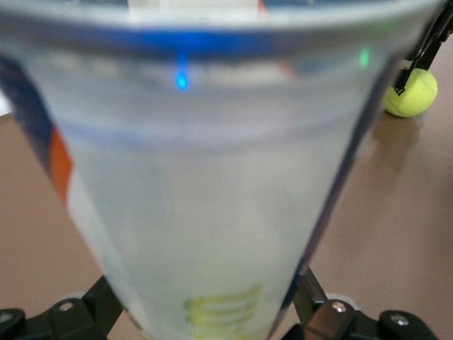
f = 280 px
Aiming the tool tip at the ball at pixel (410, 93) without moving forward requires two hundred fifty-nine millimetres to the right and one hundred fifty-three millimetres up.
Lining up the fingers on the tube at pixel (205, 178) means moving them eight millimetres to the left and fifty-four millimetres up.
Projected onto the approach axis, the distance from the fingertips to the ball at pixel (410, 93) comes to two hundred twenty-two millimetres.
